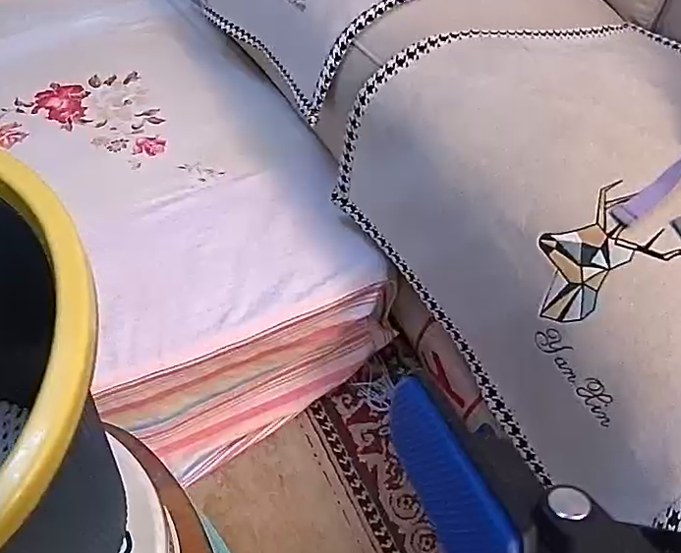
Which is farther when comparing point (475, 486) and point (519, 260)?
point (519, 260)

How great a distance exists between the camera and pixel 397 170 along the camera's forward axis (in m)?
0.713

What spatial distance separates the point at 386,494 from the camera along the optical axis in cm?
85.4

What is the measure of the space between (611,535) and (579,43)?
2.770 feet

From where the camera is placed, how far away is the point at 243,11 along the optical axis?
3.221 feet

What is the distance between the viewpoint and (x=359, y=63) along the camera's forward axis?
29.64 inches

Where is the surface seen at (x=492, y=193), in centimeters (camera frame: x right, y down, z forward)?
(16.0, -8.1, 61.0)

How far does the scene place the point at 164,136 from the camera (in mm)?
992

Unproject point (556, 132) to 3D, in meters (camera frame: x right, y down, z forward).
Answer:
(0.241, -0.147, 0.615)

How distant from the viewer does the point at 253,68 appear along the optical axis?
114.3 centimetres

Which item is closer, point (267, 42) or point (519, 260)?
point (519, 260)

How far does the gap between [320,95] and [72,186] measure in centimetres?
42.9

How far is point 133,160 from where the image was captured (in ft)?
3.098

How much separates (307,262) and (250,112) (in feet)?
1.197

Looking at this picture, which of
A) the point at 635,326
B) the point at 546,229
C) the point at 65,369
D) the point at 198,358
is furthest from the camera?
the point at 198,358

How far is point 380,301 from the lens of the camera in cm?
86.7

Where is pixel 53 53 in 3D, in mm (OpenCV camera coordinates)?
(-620, -497, 1164)

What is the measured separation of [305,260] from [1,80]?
2.661ft

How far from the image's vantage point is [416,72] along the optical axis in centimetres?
70.0

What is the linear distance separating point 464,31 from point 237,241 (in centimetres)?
42.9

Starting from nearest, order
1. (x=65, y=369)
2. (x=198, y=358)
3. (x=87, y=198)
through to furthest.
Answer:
(x=65, y=369) → (x=198, y=358) → (x=87, y=198)

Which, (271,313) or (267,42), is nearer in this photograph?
(271,313)

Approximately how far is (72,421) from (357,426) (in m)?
0.774
